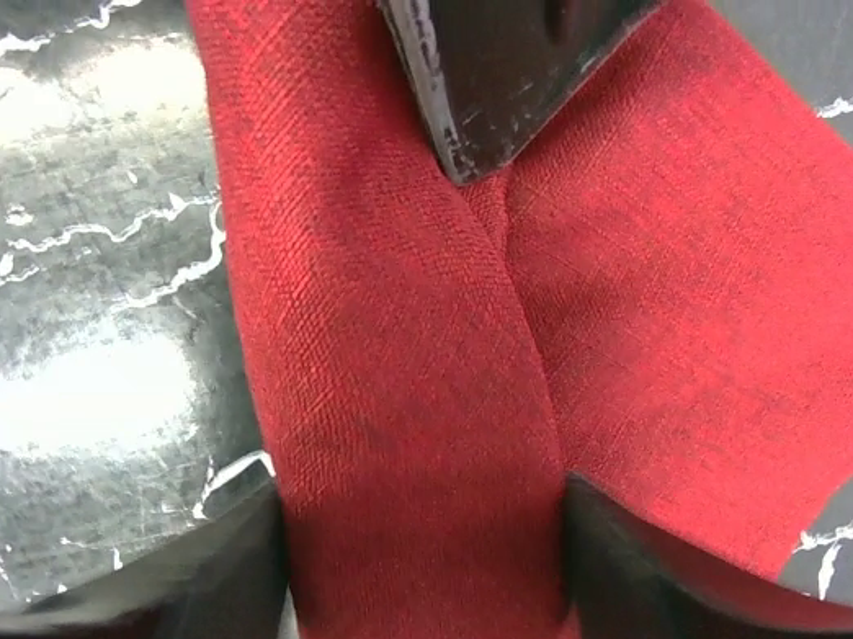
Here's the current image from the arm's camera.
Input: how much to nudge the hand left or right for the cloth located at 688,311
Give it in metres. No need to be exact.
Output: right by 0.07
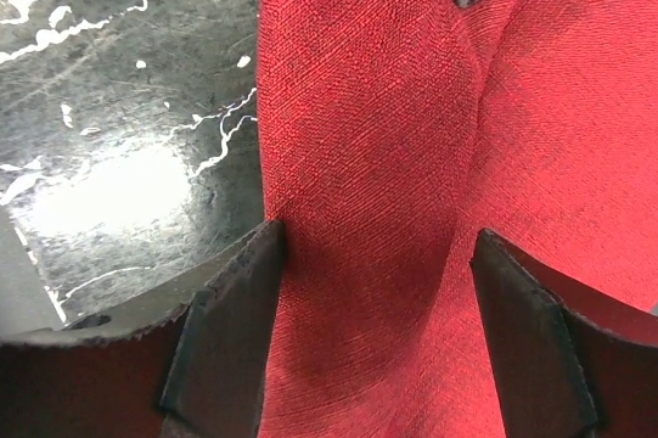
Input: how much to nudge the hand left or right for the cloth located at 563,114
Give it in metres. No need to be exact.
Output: right by 0.07
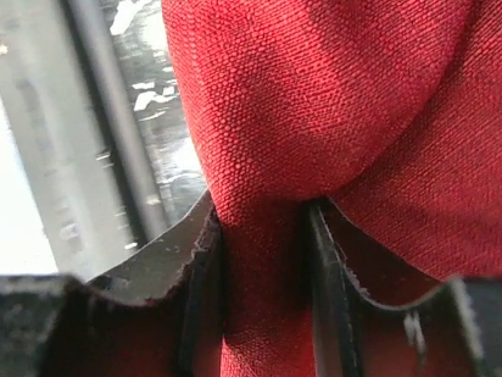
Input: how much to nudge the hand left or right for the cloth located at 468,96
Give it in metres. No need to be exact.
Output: right by 0.05
